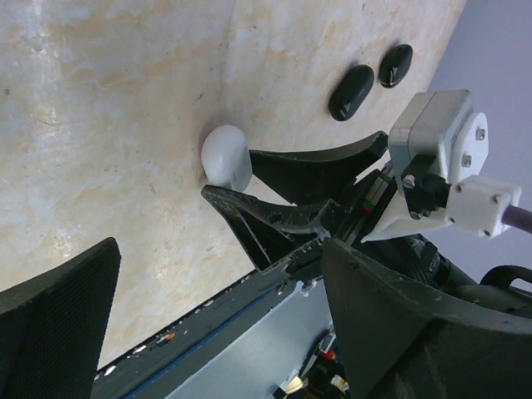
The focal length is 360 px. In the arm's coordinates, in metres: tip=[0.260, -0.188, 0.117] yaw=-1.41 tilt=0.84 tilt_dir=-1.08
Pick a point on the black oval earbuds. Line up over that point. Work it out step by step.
Black oval earbuds: pixel (352, 93)
Where the gripper would land: (88, 160)
Gap right in the image ≈ 0.289 m
Gap up in the image ≈ -0.028 m (as if seen from straight overhead; perspective puts the point's pixel above the landing spot)
Image right, in the arm's axes = (cos(yaw), sin(yaw)) = (cos(-1.41), sin(-1.41)) = (0.160, -0.987)
Image up, in the arm's axes = (-sin(yaw), cos(yaw)) = (0.987, 0.160)
Move = gap right * image right + gap up * image up = 0.289 * (0.160, -0.987) + (-0.028) * (0.987, 0.160) = (0.019, -0.290) m
Goal = tip + move = (0.260, -0.188) + (0.019, -0.290) = (0.279, -0.478) m
Length of the move = sqrt(0.019^2 + (-0.290)^2) = 0.291 m
Lined up before the move (within 0.02 m)? 0.291 >= 0.02, so no
